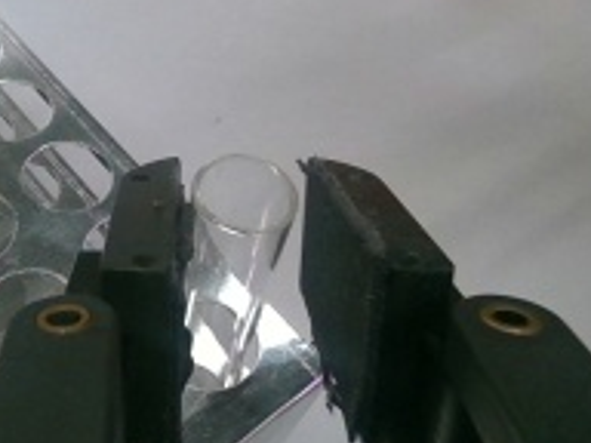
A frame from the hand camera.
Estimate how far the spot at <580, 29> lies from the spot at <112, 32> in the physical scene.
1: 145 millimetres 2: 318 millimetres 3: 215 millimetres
3
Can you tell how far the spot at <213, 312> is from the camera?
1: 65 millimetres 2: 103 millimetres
2
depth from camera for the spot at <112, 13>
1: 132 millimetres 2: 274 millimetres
2
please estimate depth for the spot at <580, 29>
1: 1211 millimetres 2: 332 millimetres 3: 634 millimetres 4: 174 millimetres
2
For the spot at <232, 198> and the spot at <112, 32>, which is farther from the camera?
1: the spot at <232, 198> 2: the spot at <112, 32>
2
